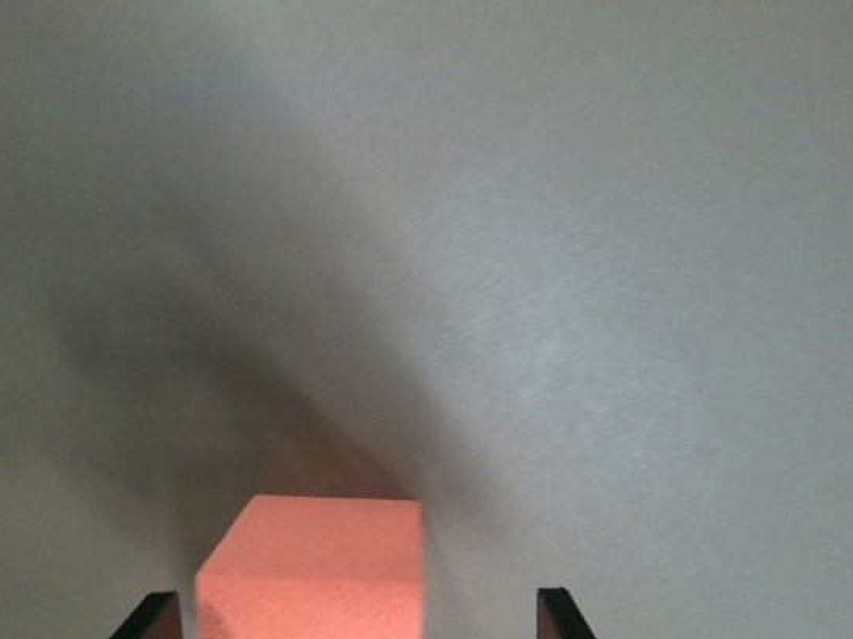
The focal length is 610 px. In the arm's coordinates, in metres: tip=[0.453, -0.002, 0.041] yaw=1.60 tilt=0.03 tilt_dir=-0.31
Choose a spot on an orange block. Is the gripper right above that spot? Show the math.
Orange block: at (308, 592)
Where the gripper would land: (360, 597)
Offset right in the picture ≈ -0.012 m
Offset up in the picture ≈ 0.006 m
Picture right, in the arm's axes = (cos(yaw), sin(yaw)) = (cos(1.60), sin(1.60)) = (-0.029, 1.000)
Picture up, in the arm's axes = (-sin(yaw), cos(yaw)) = (-1.000, -0.029)
Move = offset right · picture right + offset up · picture up = -0.012 · (-0.029, 1.000) + 0.006 · (-1.000, -0.029) = (-0.006, -0.012) m
New position = tip + move = (0.453, -0.002) + (-0.006, -0.012) = (0.447, -0.014) m
Distance to move = √((-0.006)² + (-0.012)²) = 0.013 m
Lined up (within 0.02 m)? 0.013 < 0.02, so yes
